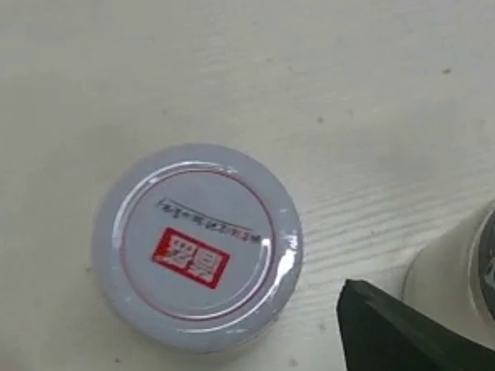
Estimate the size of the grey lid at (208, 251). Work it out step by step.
Physical size ≈ 6.0 cm
Edge pixels: (106, 200), (290, 292)
Apparent size = √((290 - 106)² + (292 - 200)²) = 206 px
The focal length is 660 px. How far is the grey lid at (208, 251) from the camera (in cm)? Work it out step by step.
Depth = focal length · physical size / apparent size = 660 · 6.0 / 206 = 19.2 cm
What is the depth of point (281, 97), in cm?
29.9
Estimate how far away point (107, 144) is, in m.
0.301
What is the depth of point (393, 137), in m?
0.289
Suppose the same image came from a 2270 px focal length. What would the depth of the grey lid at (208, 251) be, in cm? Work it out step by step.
Depth = focal length · physical size / apparent size = 2270 · 6.0 / 206 = 66.1 cm
